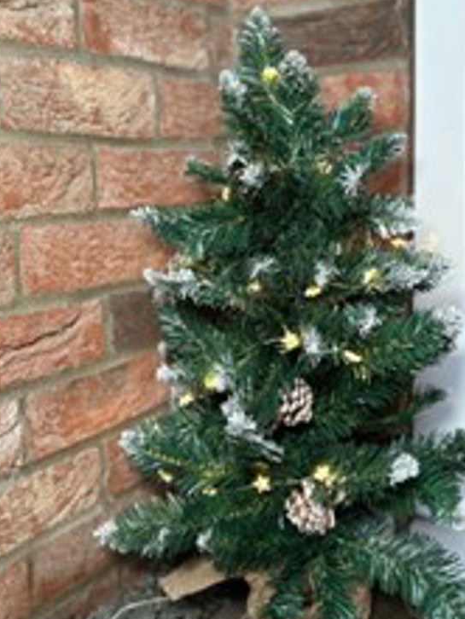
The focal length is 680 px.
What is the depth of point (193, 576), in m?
0.956
